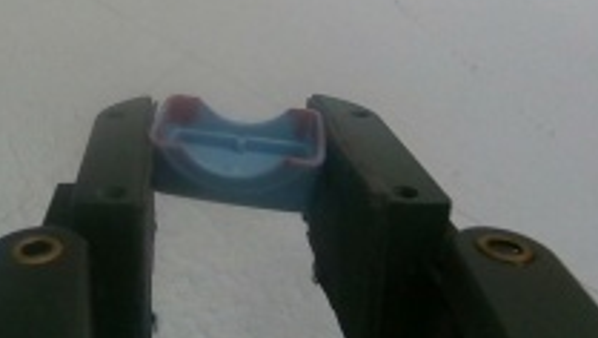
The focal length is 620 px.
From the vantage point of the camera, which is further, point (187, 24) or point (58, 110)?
point (187, 24)

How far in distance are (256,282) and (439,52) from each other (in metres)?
0.127

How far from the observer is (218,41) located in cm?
21.1

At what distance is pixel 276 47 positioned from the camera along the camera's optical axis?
21.8 cm

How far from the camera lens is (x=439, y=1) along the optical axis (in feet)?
0.875

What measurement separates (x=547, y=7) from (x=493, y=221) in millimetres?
134

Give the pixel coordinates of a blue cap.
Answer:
[236, 150]

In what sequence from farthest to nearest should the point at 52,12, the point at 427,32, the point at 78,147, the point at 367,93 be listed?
the point at 427,32
the point at 367,93
the point at 52,12
the point at 78,147

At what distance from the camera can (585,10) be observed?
0.294m

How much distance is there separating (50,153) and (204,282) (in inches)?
2.17

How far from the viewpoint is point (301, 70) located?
0.704ft

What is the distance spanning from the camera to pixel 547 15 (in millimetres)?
283

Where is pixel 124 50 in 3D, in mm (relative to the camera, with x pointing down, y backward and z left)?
(-39, -195, 57)

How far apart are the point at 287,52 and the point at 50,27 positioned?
0.268ft

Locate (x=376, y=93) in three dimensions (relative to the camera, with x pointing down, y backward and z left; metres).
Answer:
(-0.026, -0.219, -0.025)

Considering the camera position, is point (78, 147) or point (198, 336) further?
point (78, 147)

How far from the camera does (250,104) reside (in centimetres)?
19.7

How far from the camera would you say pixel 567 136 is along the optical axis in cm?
23.4
